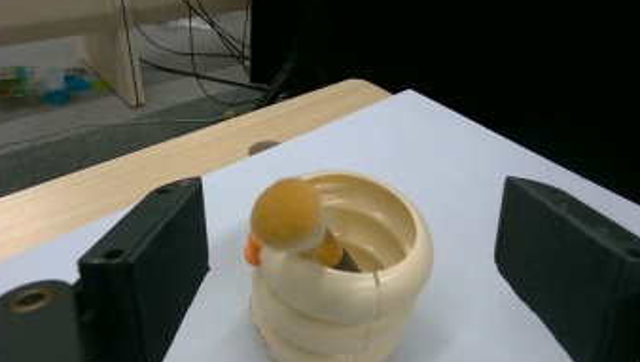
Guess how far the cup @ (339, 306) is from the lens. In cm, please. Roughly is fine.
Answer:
20
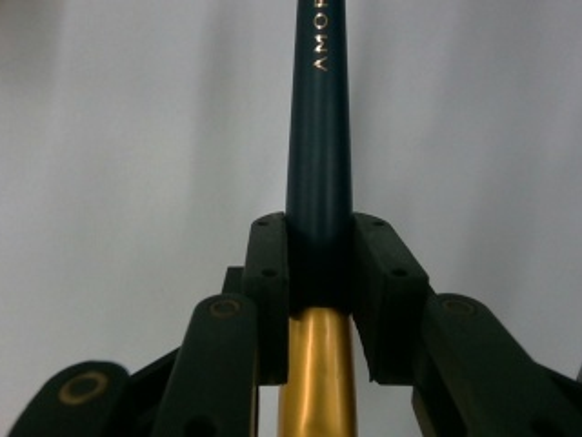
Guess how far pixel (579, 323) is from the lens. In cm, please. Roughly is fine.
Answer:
17
